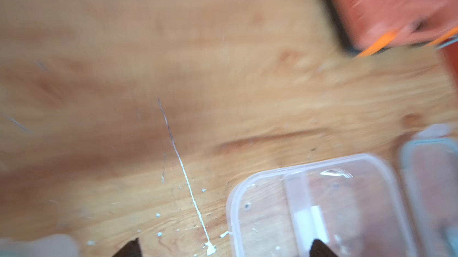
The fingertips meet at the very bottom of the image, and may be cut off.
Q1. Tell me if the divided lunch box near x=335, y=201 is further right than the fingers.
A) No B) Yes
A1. B) Yes

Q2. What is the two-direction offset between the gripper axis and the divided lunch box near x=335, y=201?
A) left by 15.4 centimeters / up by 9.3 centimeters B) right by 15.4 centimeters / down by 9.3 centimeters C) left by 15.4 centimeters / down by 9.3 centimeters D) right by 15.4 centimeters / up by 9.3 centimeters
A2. B) right by 15.4 centimeters / down by 9.3 centimeters

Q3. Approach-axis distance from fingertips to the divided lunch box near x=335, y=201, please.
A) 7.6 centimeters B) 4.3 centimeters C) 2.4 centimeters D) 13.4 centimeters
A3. D) 13.4 centimeters

